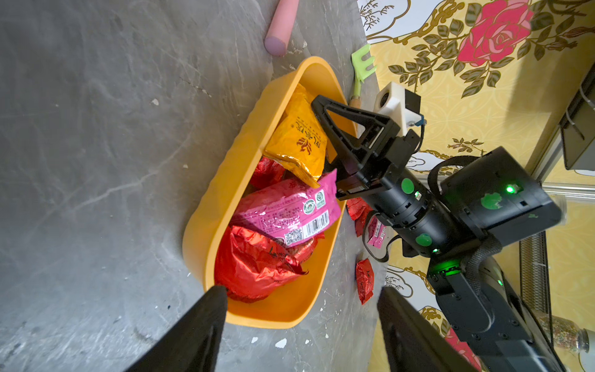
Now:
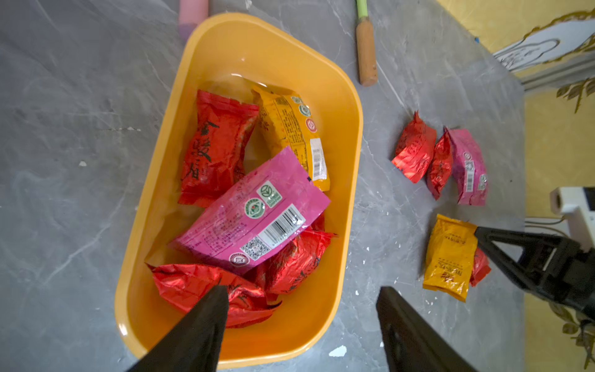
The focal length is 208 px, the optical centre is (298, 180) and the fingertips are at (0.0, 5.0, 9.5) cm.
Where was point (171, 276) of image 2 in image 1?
[237, 239]
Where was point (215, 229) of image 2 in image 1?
[275, 215]
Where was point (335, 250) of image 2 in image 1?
[320, 251]
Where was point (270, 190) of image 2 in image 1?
[321, 197]
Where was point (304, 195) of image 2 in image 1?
[333, 206]
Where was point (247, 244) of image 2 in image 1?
[291, 231]
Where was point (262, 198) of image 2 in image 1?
[316, 200]
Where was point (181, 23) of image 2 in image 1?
[274, 35]
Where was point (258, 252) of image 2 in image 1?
[294, 239]
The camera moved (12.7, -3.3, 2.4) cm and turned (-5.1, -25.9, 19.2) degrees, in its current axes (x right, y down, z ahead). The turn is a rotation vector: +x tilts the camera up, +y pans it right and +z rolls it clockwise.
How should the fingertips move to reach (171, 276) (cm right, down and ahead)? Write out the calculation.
Same point in image 1: (237, 239)
Lens distortion: small
With the camera's turn undone = (237, 239) rotated by (5.1, 25.9, -19.2) degrees = (351, 220)
Parallax in x = 351 - 171 = 180 px
Pixels from centre = 351 - 298 = 53 px
Depth = (focal length · move right - pixels from centre · move ahead) / parallax = (208 · 12.7 - 53 · 2.4) / 180 = (2641.6 - 127.2) / 180 = 2514.4 / 180 = 14.0 cm
Right of the camera ≈ -8.6 cm
Down from the camera ≈ 6.0 cm
From the fingertips = (right, down, depth) - fingertips = (-8.6, 6.0, 14.0) - (0.0, 5.0, 9.5) = (-8.6, 1.0, 4.5) cm
Would the fingertips close on that exact spot? no
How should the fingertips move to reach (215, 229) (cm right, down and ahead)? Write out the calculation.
Same point in image 1: (275, 215)
Lens distortion: small
With the camera's turn undone = (275, 215) rotated by (5.1, 25.9, -19.2) degrees = (381, 187)
Parallax in x = 381 - 215 = 166 px
Pixels from centre = 381 - 298 = 83 px
Depth = (focal length · move right - pixels from centre · move ahead) / parallax = (208 · 12.7 - 83 · 2.4) / 166 = (2641.6 - 199.2) / 166 = 2442.4 / 166 = 14.7 cm
Right of the camera ≈ -5.9 cm
Down from the camera ≈ 3.3 cm
From the fingertips = (right, down, depth) - fingertips = (-5.9, 3.3, 14.7) - (0.0, 5.0, 9.5) = (-5.9, -1.7, 5.2) cm
Would the fingertips close on that exact spot? no
